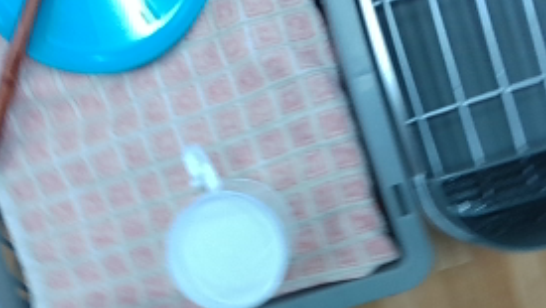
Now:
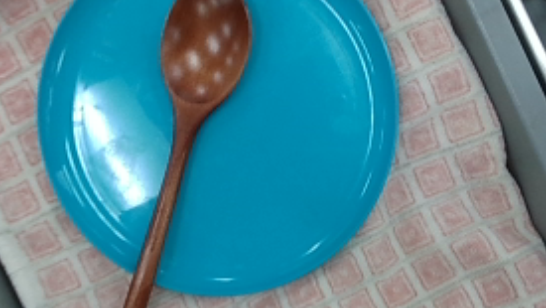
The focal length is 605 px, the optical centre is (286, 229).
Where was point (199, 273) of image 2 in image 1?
[63, 53]
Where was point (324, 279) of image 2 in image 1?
[159, 72]
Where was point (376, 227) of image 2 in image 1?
[202, 34]
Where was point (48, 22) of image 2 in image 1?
out of view
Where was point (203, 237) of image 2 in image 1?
[68, 25]
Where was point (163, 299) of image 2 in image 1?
[36, 70]
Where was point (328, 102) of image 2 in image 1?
out of view
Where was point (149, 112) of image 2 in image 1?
out of view
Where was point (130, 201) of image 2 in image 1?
out of view
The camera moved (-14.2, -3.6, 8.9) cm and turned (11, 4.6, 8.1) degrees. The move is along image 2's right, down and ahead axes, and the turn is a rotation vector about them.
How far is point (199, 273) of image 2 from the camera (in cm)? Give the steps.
Same point in image 1: (63, 53)
Lens distortion: small
With the camera's turn undone = (63, 53) rotated by (-11, -4.6, -8.1) degrees = (-1, 206)
Shift in x = -1 - 199 = -200 px
Pixels from centre = -1 - 286 = -287 px
Depth = (focal length * move right - pixels from centre * move ahead) / shift = (605 * (-14.2) - (-287) * 8.9) / (-200) = (-8591 - (-2554.3)) / (-200) = -6036.7 / (-200) = 30.2 cm
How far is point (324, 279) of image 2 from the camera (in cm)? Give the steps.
Same point in image 1: (159, 72)
Lens distortion: small
With the camera's turn undone = (159, 72) rotated by (-11, -4.6, -8.1) degrees = (99, 212)
Shift in x = 99 - 324 = -225 px
Pixels from centre = 99 - 286 = -187 px
Depth = (focal length * move right - pixels from centre * move ahead) / shift = (605 * (-14.2) - (-187) * 8.9) / (-225) = (-8591 - (-1664.3)) / (-225) = -6926.7 / (-225) = 30.8 cm
